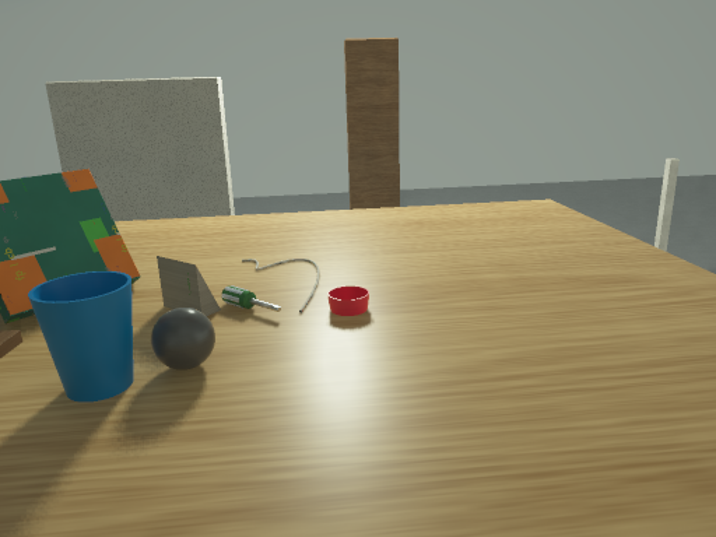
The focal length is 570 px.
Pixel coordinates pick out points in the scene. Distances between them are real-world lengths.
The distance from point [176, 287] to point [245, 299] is 8.0cm.
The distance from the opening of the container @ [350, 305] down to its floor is 1.8cm.
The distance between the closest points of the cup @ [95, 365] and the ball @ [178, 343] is 1.5cm.
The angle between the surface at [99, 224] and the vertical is 33°.
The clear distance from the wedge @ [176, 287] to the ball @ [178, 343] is 8.9cm.
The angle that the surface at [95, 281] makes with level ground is 82°.
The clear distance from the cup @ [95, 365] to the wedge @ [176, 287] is 12.0cm.
